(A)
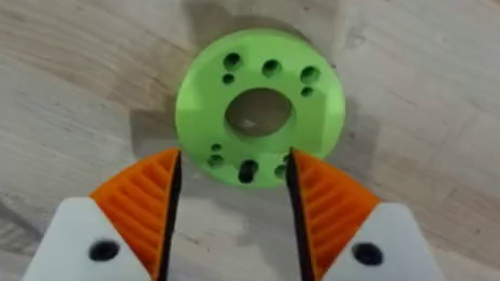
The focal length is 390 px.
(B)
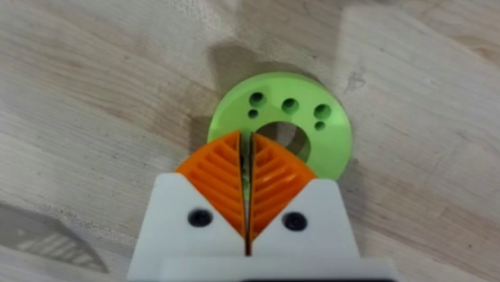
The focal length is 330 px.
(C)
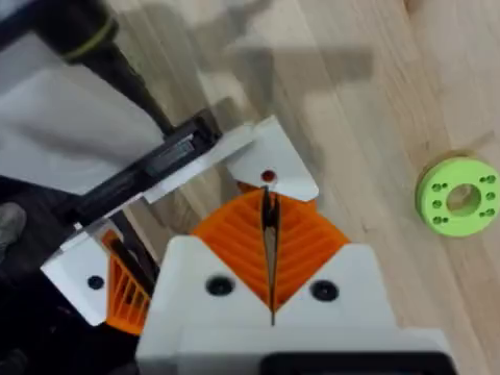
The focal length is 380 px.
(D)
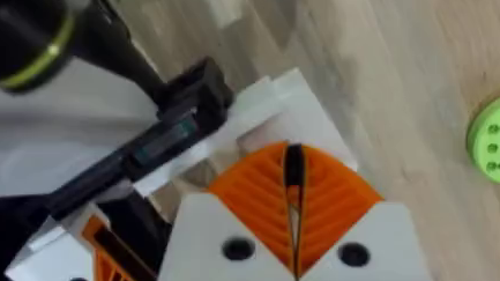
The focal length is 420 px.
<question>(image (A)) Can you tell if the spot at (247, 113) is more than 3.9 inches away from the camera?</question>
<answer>Yes</answer>
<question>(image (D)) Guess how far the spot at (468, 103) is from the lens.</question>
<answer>About 14.5 inches from the camera.</answer>
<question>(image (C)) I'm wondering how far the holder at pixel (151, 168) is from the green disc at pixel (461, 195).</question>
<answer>roughly 14.2 inches</answer>
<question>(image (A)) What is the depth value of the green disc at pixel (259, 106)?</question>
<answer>9.1 inches or so.</answer>
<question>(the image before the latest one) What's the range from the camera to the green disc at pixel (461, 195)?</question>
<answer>Approximately 16.6 inches.</answer>
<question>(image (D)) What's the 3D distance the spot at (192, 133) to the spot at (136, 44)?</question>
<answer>I get 8.5 inches.</answer>
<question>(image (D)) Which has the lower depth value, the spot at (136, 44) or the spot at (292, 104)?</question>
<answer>The spot at (292, 104) is in front.</answer>
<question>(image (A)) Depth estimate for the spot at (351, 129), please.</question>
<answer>It's roughly 9.6 inches from the lens.</answer>
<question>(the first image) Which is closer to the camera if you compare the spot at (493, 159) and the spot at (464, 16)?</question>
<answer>The spot at (464, 16) is the nearer one.</answer>
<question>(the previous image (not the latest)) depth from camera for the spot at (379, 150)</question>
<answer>The depth is 16.1 inches.</answer>
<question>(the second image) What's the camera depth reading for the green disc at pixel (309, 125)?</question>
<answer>8.5 inches.</answer>
